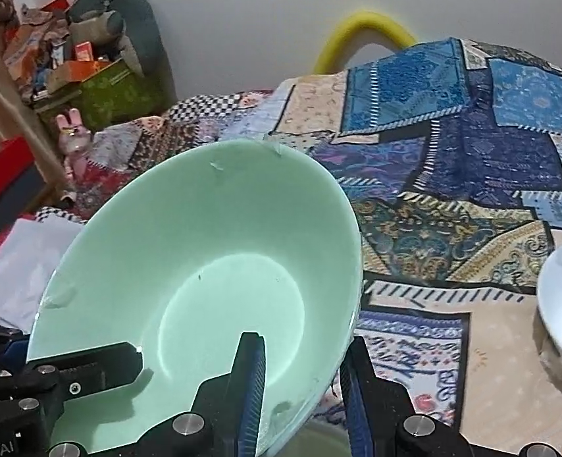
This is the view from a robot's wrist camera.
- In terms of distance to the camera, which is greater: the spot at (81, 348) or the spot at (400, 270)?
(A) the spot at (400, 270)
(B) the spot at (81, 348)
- A
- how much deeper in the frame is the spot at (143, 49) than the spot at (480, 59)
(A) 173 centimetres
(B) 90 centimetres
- B
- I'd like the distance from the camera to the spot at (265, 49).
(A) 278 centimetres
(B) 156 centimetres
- B
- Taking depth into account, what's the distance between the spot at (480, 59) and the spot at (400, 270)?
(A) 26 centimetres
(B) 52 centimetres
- B
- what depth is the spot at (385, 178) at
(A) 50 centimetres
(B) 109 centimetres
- A
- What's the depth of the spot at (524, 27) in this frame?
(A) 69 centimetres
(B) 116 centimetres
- B
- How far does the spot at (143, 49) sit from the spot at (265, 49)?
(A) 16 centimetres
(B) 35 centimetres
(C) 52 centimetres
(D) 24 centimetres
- C
